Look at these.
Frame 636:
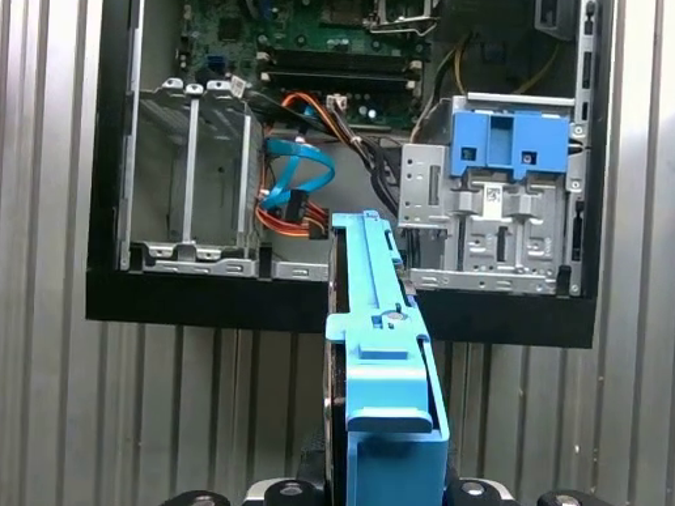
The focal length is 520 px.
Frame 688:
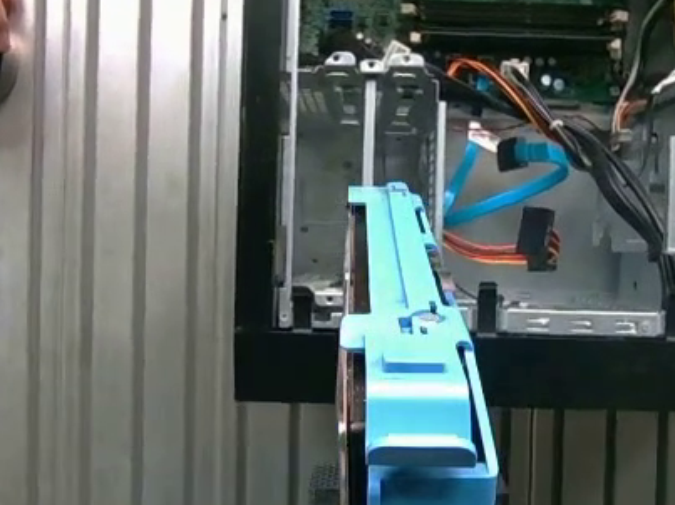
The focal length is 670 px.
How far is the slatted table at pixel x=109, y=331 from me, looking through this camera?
About 0.507 m from the camera.
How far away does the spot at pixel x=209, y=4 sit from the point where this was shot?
That's 0.500 m.
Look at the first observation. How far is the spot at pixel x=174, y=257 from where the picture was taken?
That's 0.379 m.
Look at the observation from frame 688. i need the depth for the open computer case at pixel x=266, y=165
0.325 m.
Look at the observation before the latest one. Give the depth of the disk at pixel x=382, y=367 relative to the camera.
About 0.105 m from the camera.
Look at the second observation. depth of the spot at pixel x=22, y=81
The depth is 0.505 m.
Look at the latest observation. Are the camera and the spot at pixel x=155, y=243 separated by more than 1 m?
no
